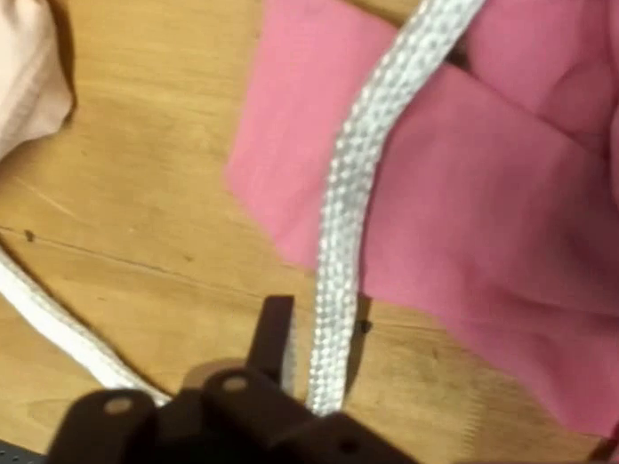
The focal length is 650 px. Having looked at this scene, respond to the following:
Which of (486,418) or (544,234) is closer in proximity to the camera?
(544,234)

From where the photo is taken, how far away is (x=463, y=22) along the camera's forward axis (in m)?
0.168

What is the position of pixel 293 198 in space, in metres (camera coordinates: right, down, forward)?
(-0.005, -0.011, 0.225)

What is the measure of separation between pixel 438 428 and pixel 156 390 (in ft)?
0.432

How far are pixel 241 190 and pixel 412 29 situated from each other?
9.2cm

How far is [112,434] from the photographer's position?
0.334 ft

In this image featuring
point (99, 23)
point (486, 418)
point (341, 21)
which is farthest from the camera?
point (486, 418)

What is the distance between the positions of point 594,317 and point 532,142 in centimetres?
6.0

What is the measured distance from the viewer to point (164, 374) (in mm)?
308

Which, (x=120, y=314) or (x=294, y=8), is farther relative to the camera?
(x=120, y=314)

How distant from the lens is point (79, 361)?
31.3cm

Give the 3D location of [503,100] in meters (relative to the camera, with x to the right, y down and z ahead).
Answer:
(0.054, -0.037, 0.178)

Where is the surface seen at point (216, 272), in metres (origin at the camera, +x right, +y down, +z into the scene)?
(-0.037, 0.016, 0.265)

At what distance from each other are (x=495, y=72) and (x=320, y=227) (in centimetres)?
7.6

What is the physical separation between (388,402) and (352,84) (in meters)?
0.134

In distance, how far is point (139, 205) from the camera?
26.3 cm

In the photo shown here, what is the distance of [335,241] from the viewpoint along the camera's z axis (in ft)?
0.700

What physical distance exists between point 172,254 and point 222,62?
0.087 m

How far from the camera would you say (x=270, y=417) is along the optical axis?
10.5 centimetres

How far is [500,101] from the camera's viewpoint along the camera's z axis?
17.8 cm

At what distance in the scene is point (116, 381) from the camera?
0.310 metres

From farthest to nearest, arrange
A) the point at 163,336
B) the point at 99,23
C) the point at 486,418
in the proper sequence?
1. the point at 163,336
2. the point at 486,418
3. the point at 99,23

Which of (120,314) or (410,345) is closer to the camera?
(410,345)
